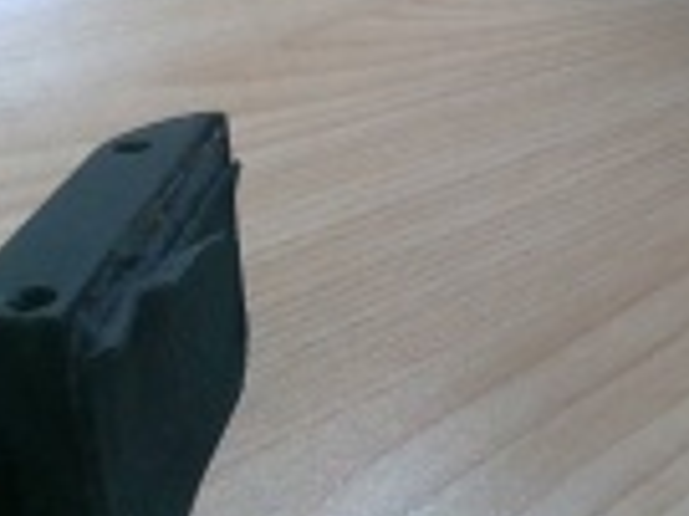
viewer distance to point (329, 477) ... 19.3 cm.
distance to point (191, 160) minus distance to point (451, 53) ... -17.3 cm.
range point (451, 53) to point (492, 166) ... 4.0 cm.
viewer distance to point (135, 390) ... 8.4 cm.
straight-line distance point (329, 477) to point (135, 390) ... 11.4 cm.
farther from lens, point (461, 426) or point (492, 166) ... Point (492, 166).
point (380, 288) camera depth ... 22.1 cm.
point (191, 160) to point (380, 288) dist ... 12.4 cm.
